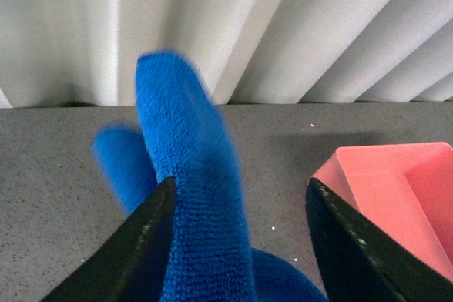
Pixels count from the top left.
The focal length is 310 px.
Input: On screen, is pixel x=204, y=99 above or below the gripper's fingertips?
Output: above
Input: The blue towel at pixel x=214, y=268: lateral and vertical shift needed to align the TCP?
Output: left: 0.8 cm, down: 2.1 cm
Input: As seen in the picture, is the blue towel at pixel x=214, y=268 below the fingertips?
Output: yes
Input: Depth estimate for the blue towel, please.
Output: 10.0 cm
